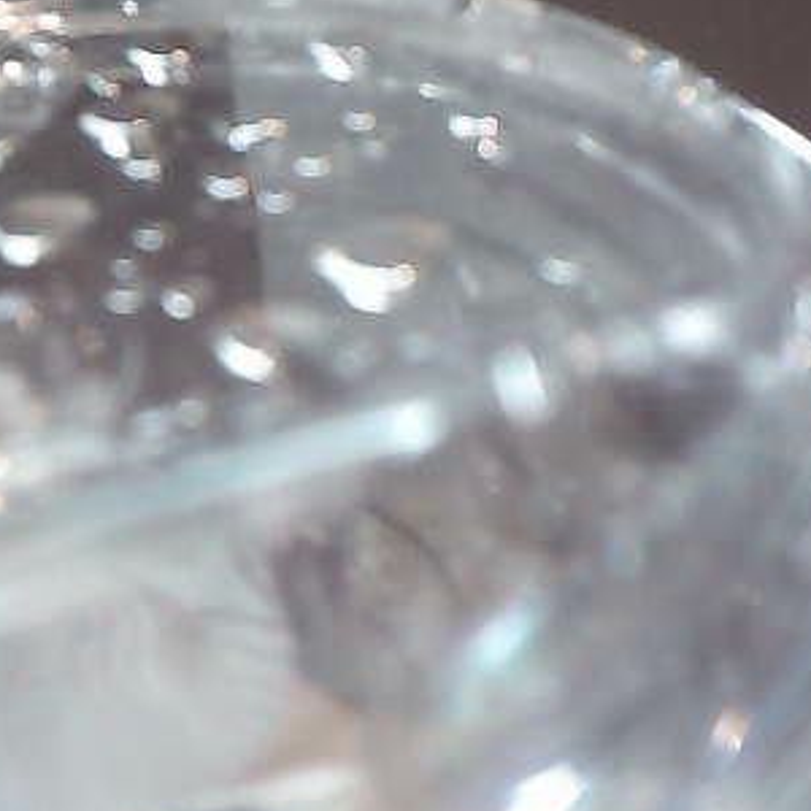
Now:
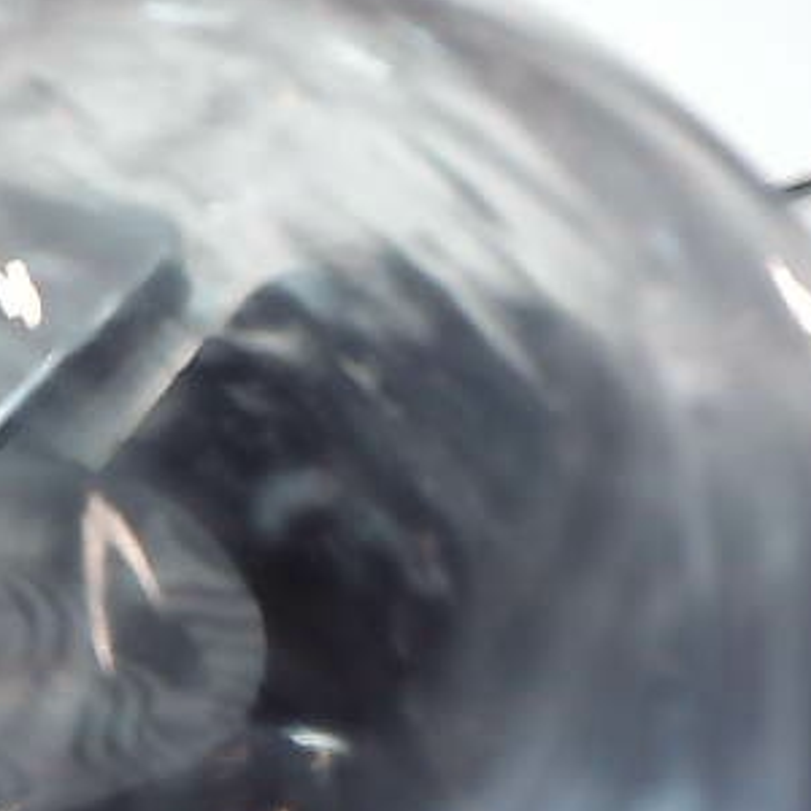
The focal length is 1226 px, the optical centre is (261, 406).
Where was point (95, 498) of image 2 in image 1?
out of view
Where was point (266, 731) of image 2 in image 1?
out of view
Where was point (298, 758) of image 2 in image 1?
out of view
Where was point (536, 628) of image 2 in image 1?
out of view
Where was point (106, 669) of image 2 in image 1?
out of view
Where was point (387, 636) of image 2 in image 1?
out of view
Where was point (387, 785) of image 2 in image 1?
out of view
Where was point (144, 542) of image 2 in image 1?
out of view
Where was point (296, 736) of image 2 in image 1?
out of view
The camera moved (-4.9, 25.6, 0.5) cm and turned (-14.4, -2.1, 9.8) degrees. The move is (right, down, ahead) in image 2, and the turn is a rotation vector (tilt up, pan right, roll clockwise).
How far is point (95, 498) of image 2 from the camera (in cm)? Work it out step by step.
Same point in image 1: out of view, so can't triangulate
Estimated depth: about 21.6 cm
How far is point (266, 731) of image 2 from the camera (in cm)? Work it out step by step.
Same point in image 1: out of view, so can't triangulate
Estimated depth: about 17.8 cm
